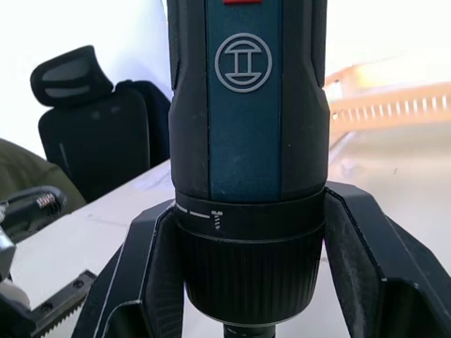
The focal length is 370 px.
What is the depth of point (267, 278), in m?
0.085
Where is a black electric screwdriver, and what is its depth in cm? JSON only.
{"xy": [249, 116], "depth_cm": 7.5}
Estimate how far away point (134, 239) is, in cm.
7.7
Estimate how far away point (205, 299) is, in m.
0.091
